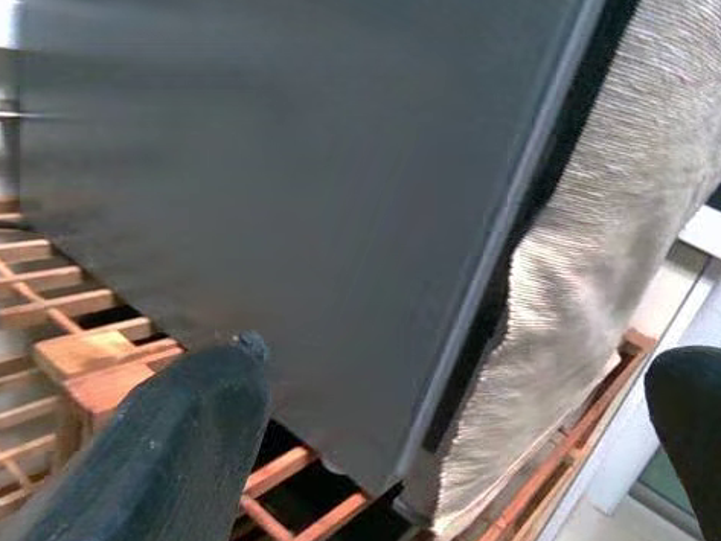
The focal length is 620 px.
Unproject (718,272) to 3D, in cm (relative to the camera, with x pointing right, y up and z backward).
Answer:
(40.7, -0.1, -67.0)

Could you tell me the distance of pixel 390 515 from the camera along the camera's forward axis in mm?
314

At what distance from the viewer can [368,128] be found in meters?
0.256

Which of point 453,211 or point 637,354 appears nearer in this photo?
point 453,211

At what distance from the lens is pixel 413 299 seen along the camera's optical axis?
263 millimetres

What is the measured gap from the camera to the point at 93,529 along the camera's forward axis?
2.24 inches

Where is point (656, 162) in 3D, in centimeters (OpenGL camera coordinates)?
(11.1, 4.1, -22.6)

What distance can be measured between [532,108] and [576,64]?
0.065 ft

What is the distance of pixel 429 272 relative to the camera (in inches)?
10.02

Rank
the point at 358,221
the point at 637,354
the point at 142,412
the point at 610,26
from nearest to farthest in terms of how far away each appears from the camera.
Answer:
the point at 142,412 < the point at 610,26 < the point at 358,221 < the point at 637,354

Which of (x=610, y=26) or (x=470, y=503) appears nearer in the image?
(x=610, y=26)

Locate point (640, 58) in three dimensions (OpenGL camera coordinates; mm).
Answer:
(92, 70, -199)

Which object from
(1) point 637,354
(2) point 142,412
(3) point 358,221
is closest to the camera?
(2) point 142,412

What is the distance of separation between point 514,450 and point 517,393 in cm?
6.1

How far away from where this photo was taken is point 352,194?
10.58 inches

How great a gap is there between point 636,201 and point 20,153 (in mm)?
387

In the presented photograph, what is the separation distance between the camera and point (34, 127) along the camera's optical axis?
412mm

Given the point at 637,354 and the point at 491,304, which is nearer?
the point at 491,304

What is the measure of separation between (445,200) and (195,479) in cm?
18.6

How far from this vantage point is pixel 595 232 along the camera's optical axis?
9.02 inches

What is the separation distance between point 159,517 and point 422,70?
0.204m

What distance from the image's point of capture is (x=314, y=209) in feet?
0.928

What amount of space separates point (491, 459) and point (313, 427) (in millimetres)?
94
